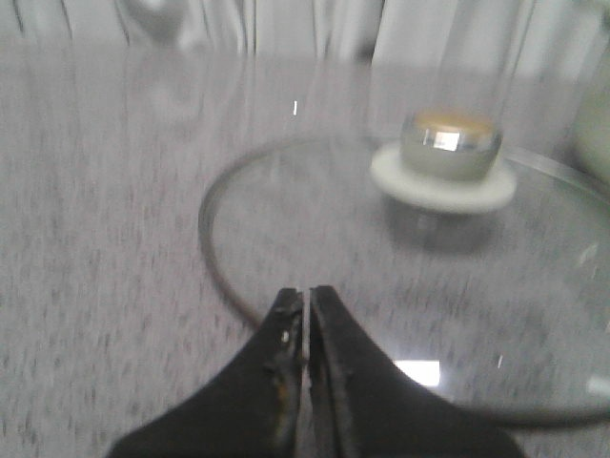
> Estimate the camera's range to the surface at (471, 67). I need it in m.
Roughly 0.608m from the viewpoint.
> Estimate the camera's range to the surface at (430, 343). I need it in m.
Roughly 0.186m from the viewpoint.
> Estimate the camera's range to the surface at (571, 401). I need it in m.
Roughly 0.168m from the viewpoint.
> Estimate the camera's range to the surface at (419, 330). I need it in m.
Roughly 0.192m from the viewpoint.
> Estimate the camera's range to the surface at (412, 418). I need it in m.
Roughly 0.061m from the viewpoint.
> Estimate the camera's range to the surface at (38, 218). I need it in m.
Roughly 0.241m from the viewpoint.
